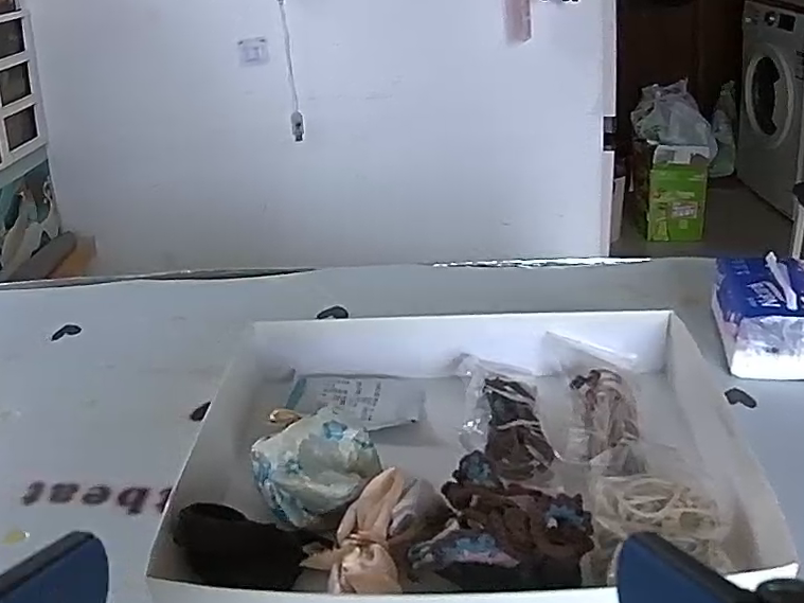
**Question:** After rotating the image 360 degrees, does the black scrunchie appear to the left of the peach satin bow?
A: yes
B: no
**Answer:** A

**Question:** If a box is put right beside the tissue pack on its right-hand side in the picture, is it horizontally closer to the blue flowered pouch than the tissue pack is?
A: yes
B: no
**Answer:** B

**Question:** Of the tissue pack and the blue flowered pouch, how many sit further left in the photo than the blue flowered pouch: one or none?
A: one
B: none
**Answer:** B

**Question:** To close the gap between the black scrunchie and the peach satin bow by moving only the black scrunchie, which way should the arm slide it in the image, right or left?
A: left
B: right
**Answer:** B

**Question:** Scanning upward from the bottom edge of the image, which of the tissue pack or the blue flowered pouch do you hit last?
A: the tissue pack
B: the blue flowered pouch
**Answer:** A

